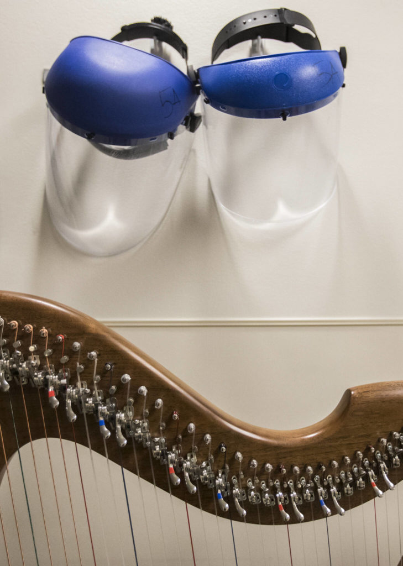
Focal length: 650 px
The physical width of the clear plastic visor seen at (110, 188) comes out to two hundred eighteen millimetres.
